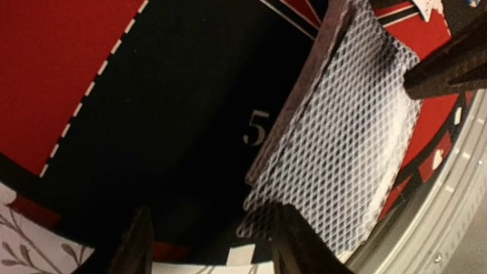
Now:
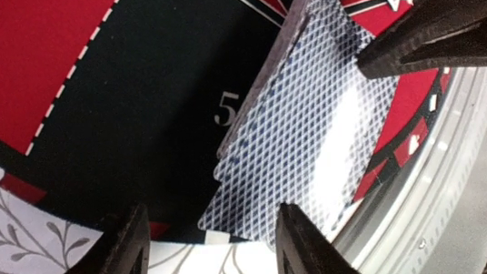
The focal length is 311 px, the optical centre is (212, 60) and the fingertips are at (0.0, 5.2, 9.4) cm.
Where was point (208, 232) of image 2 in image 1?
[232, 253]
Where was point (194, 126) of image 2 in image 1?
[222, 146]
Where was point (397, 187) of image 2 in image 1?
[417, 204]
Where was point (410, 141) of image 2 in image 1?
[434, 156]
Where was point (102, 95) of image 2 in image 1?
[123, 114]
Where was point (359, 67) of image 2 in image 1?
[405, 88]
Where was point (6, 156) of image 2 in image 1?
[18, 177]
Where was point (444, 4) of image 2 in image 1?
out of view
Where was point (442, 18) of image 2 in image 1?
out of view
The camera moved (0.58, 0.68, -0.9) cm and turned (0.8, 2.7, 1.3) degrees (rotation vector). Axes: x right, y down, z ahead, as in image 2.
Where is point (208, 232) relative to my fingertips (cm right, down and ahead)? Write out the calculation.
Match in image 1: (232, 253)
Lens distortion: too large to triangulate
Depth by eye ≈ 11.4 cm
Right of the camera ≈ -0.1 cm
Down from the camera ≈ 7.0 cm
Offset = (right, down, depth) - fingertips = (-0.1, 7.0, 11.4) - (0.0, 5.2, 9.4) = (-0.1, 1.8, 2.0) cm
Between the fingers? no
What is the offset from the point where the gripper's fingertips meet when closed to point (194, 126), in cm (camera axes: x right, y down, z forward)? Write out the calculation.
Match in image 1: (222, 146)
Lens distortion: small
Corrected for the turn = (222, 146) rotated by (-0.8, -2.7, -1.3) degrees = (209, 151)
Shift in y = 151 - 126 = 25 px
Pixels from centre = 151 - 60 = 91 px
Depth = (focal length × move down - pixels from centre × move ahead) / shift = (311 × 0.68 - 91 × (-0.9)) / 25 = (211.48 - (-81.9)) / 25 = 293.38 / 25 = 11.7 cm
Right of the camera = (x - centre x) × depth / focal length = (194 - 212) × 11.7 / 311 = -0.7 cm
Down from the camera = (y - centre y) × depth / focal length = (126 - 60) × 11.7 / 311 = 2.5 cm
Offset = (right, down, depth) - fingertips = (-0.7, 2.5, 11.7) - (0.0, 5.2, 9.4) = (-0.7, -2.7, 2.3) cm
Between the fingers? no
